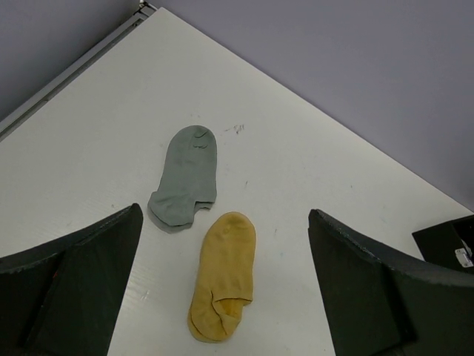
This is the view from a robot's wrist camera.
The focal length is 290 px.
### Based on the image, is the mustard-yellow sock at pixel [222, 275] more than 13cm across?
no

### is the grey sock at pixel [185, 182] down or up from the mustard-yellow sock at pixel [222, 275] in the photo? one word answer
up

